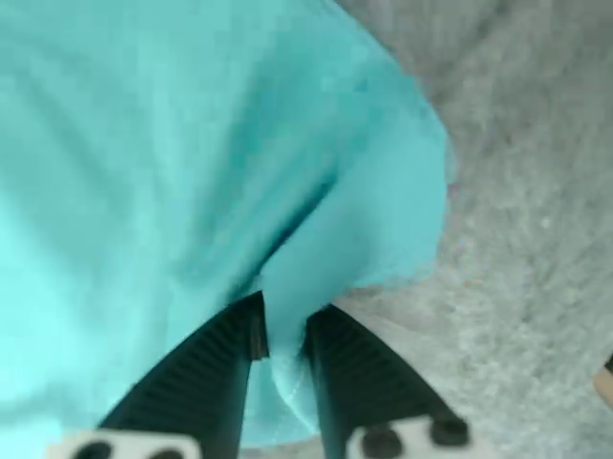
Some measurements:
Hey, which is nearer the camera, the surface at [587, 408] or the surface at [580, 57]?
surface at [580, 57]

Judging from the image, how far is the surface at [547, 331] from the surface at [541, 310] (cm)? A rough figure will do. Number only.
1

How far is the surface at [501, 104] from where the picture was taken (cm)? A rough figure will do. Number only.
10

How far into the scene is the surface at [221, 331], counting from the camera (cm)? A rough figure will do. Number only.
11

what is distance between the surface at [221, 331] and the surface at [587, 408]
Use cm. A rough figure will do. Number only.
14

Compute the depth of the surface at [541, 310] in camera coordinates. Use cm. A rough figure will do. Number only.
13

In terms of distance to the camera, which is greater: the surface at [547, 331] or the surface at [172, 367]?
surface at [547, 331]

If you stretched a string from the surface at [501, 104] straight to the surface at [172, 367], how long would it be (cm)? A rough figure will do. Number only.
9

